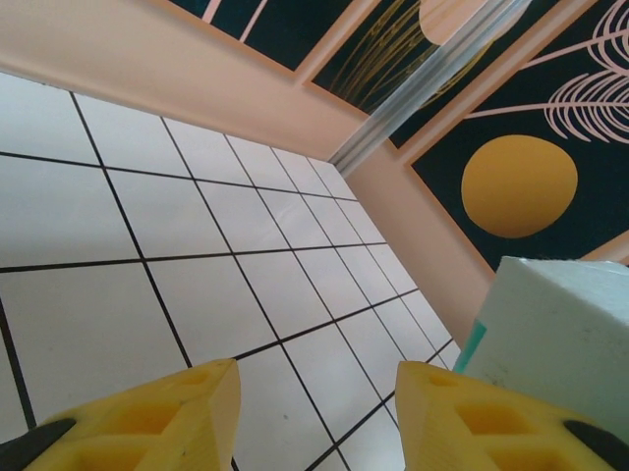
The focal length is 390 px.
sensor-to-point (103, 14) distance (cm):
36.5
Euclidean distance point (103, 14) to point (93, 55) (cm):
4.5
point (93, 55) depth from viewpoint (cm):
39.1
